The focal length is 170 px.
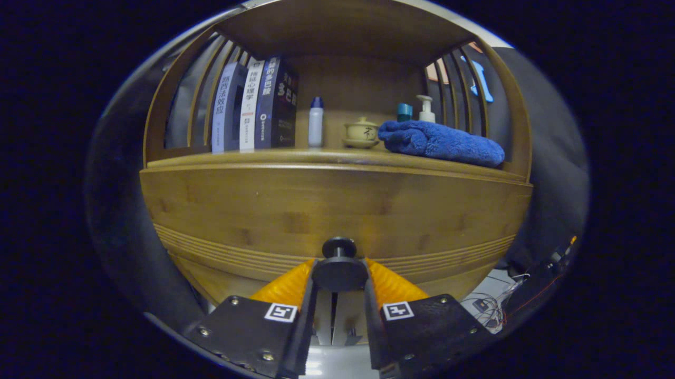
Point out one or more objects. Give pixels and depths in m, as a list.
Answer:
- drawer carried books [253,105]: 0.267 m
- folded blue towel [440,140]: 0.163 m
- lidded cup [362,133]: 0.341 m
- small white bottle [316,122]: 0.340 m
- desk [337,156]: 0.120 m
- drawer knob [339,268]: 0.102 m

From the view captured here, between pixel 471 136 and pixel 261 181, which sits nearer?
pixel 261 181

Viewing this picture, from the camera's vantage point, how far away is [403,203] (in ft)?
0.408

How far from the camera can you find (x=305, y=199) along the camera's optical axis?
0.400ft

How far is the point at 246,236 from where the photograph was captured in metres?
0.131

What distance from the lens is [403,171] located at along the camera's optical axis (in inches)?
4.64

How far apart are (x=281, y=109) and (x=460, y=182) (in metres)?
0.364

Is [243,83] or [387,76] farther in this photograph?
[387,76]

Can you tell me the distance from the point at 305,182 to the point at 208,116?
31.6 cm

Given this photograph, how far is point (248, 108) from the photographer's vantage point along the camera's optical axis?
0.879 feet

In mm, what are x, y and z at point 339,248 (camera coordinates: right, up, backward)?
(-2, -47, -129)

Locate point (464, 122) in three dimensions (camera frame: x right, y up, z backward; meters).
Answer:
(0.266, 0.185, -0.271)

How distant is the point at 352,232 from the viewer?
132 millimetres

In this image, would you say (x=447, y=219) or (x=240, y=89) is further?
(x=240, y=89)

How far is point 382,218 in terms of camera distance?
12.8 cm

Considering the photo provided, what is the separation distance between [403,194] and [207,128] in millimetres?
367

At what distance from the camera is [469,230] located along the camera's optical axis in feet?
0.460

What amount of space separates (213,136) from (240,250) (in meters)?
0.283
